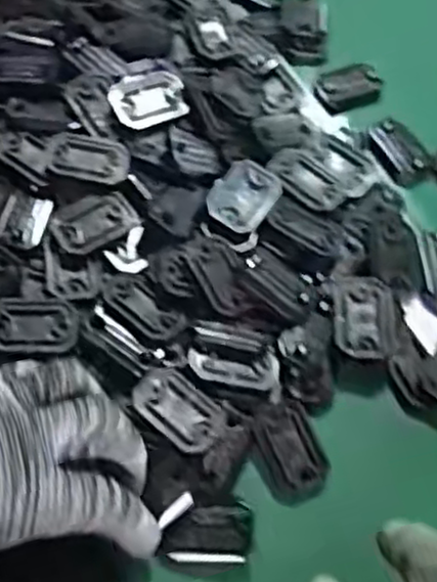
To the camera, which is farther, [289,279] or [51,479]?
[289,279]

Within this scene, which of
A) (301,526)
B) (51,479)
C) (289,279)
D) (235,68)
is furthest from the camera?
(235,68)

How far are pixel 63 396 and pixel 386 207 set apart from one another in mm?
214

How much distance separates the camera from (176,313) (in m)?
0.366

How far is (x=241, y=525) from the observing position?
0.330m

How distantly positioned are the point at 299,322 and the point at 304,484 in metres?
0.078

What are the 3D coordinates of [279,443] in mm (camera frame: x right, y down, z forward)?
(28, 71, 353)

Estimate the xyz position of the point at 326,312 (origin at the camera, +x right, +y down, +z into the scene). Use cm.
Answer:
(5.4, 1.1, 38.3)

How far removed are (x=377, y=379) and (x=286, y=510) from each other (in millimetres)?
82

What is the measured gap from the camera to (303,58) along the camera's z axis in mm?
475

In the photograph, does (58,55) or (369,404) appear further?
(58,55)

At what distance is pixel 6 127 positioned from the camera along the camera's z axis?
0.402 m

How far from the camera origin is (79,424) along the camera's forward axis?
289 mm

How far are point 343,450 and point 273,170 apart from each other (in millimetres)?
151

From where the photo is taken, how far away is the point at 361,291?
38.6 centimetres

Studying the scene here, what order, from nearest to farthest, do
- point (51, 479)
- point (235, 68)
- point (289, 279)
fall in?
1. point (51, 479)
2. point (289, 279)
3. point (235, 68)

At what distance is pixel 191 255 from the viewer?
37.2 cm

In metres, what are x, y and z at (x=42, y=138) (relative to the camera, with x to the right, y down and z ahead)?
(-0.095, -0.082, 0.395)

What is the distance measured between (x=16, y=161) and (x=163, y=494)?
0.191m

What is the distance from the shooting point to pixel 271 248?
387 mm

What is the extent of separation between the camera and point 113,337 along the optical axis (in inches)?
14.05

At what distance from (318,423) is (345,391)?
2.2cm

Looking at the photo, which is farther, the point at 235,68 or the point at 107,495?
the point at 235,68
